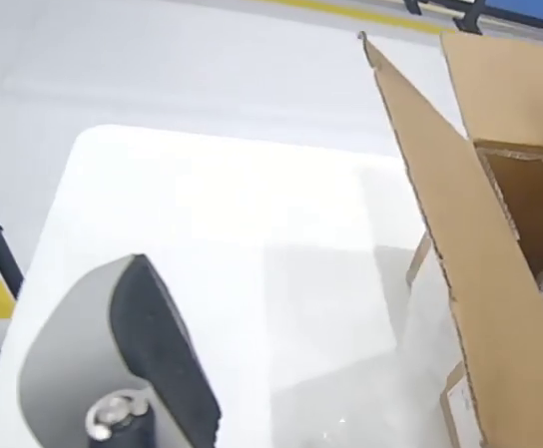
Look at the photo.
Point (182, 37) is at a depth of 2.11 metres.
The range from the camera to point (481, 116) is 0.34 metres.
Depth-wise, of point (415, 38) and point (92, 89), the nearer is point (92, 89).
